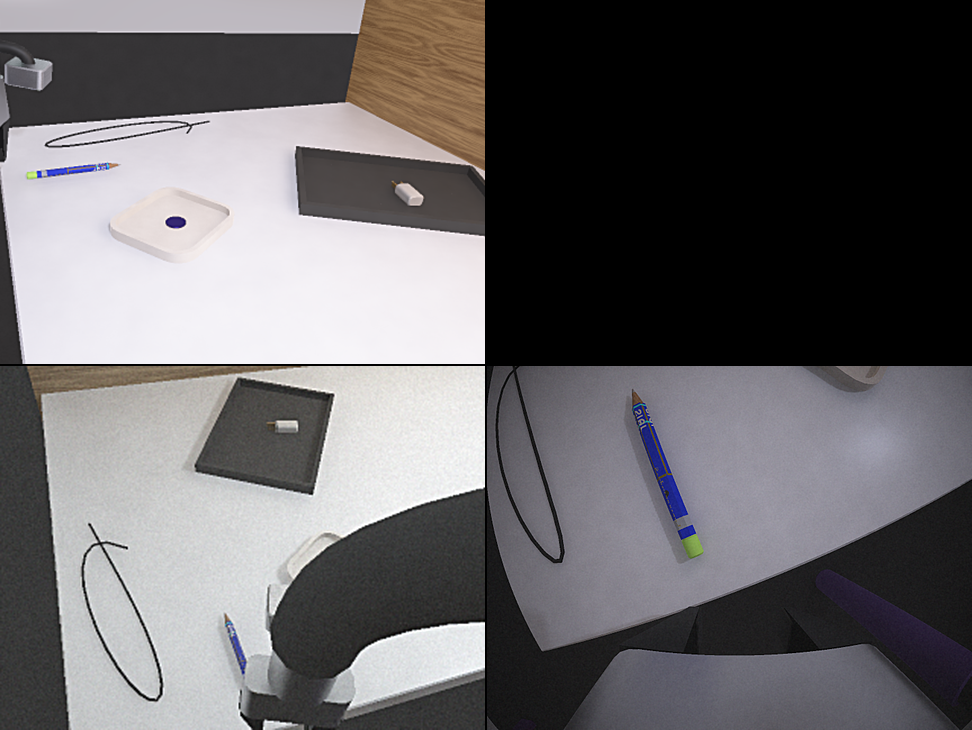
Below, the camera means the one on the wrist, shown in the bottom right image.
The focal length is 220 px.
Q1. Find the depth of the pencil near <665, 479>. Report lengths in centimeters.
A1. About 12.2 centimeters.

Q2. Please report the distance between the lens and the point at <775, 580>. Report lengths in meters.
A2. It's roughly 0.811 meters from the lens.

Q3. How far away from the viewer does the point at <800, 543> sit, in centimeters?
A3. Roughly 13.7 centimeters from the viewpoint.

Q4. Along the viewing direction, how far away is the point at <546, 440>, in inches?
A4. Depth: 4.9 inches.

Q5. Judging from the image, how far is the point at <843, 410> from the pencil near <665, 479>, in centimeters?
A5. Looks like 13.2 centimeters.

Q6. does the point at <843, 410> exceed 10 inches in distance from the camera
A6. nope

